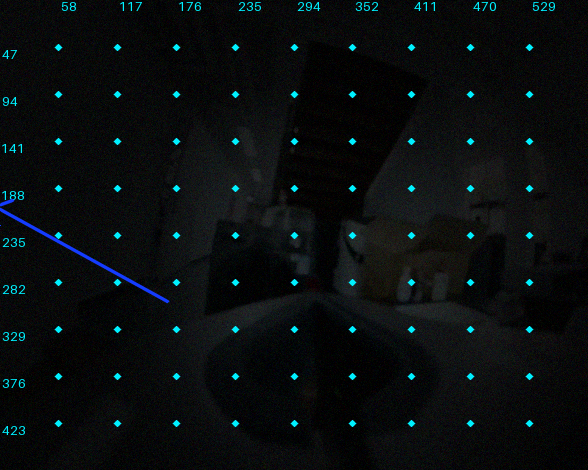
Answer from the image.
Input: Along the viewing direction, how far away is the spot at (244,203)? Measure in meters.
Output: Depth: 4.88 m.
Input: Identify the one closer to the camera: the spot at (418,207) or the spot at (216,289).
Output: Closer: the spot at (216,289)
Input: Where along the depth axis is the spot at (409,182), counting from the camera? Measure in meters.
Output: Looks like 1.90 m.
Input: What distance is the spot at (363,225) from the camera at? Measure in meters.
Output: Somewhere near 1.87 m.
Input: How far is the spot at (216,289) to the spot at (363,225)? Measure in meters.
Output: I get 1.43 m.
